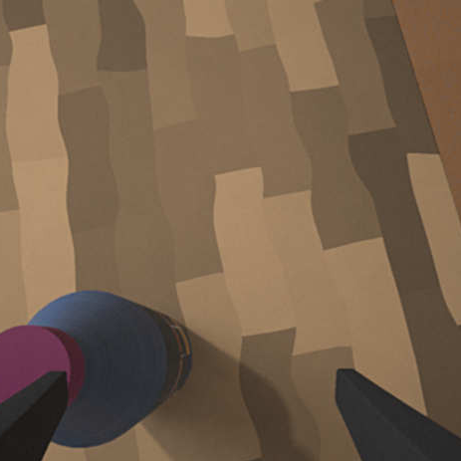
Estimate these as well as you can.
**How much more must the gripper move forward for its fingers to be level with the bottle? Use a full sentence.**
For the fingertips to be even with the bottle, the arm must advance 0.056 metres.

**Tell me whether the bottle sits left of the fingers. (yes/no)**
Yes.

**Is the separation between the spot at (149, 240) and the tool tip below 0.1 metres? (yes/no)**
No.

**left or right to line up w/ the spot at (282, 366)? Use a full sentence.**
With the gripper as reference, the spot at (282, 366) sits to the right.

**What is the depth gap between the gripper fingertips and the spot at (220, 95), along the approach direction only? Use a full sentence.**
Along where the gripper points, the separation between its tips and the spot at (220, 95) is 0.276 metres.

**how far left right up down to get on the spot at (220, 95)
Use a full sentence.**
In its own frame, the gripper should go toward the spot at (220, 95) by 0.014 metres right and 0.111 metres up.

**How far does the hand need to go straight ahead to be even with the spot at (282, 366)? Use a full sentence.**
The remaining forward travel before the fingers are even with the spot at (282, 366) is 0.188 metres.

